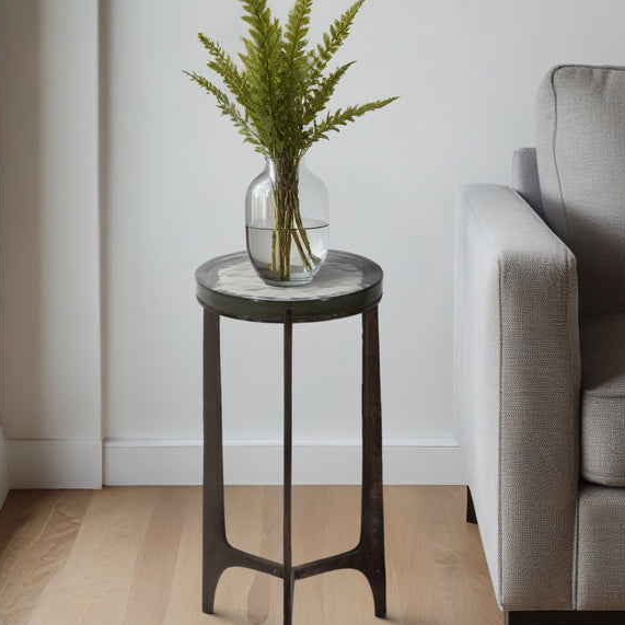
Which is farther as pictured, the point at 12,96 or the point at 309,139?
the point at 12,96

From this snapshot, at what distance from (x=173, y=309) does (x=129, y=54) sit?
0.58 m

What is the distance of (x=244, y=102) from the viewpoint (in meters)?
1.48

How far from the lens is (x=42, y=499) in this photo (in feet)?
7.32

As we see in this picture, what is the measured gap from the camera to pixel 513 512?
4.84 ft

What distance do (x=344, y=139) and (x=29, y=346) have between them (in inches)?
33.7

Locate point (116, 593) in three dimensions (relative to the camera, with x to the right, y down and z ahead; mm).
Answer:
(-364, 523, 1846)

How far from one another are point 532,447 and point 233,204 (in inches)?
41.0

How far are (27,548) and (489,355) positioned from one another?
106 centimetres

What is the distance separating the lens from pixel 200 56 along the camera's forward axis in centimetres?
217

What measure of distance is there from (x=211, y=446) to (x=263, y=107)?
60 centimetres

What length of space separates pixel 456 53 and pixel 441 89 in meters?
0.09

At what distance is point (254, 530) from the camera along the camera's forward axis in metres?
2.12

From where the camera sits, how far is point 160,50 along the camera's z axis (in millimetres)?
2176

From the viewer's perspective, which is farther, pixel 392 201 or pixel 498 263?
pixel 392 201

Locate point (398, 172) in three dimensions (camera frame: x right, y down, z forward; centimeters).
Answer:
(20, -32, 224)

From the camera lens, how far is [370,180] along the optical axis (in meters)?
2.24

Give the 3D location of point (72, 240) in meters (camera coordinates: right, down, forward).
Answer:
(-0.54, -0.16, 2.21)

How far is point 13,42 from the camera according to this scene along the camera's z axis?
2.12m

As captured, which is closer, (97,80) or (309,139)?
(309,139)

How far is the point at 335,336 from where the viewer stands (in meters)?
2.30
